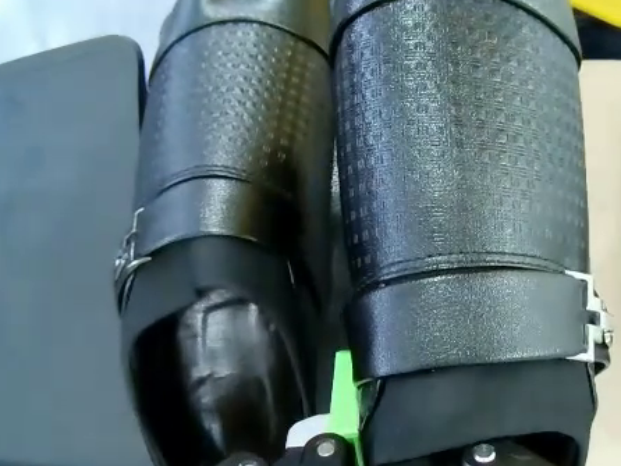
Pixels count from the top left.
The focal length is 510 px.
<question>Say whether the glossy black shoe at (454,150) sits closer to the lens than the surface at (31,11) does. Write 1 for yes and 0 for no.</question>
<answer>1</answer>
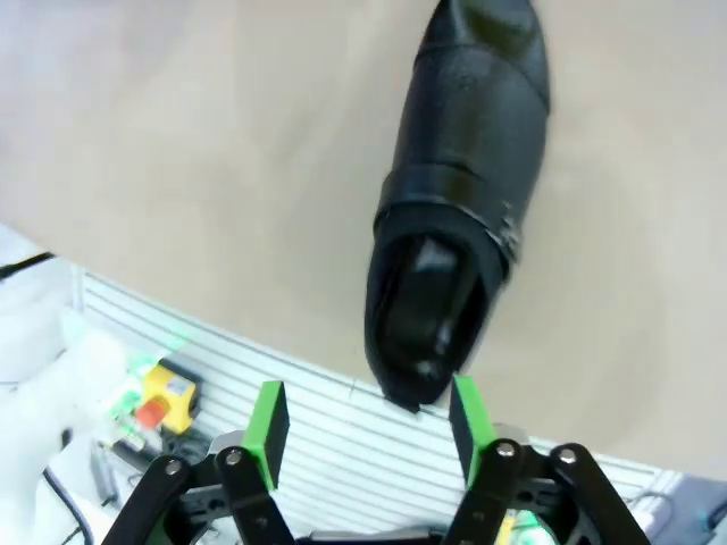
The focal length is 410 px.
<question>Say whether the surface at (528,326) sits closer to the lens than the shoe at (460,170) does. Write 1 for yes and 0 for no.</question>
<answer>0</answer>
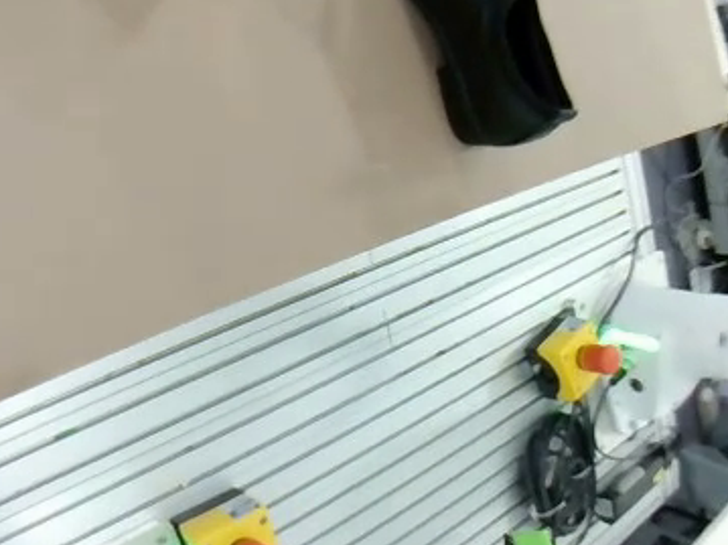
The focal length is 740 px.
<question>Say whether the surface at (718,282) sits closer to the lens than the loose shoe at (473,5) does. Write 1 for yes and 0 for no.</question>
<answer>0</answer>
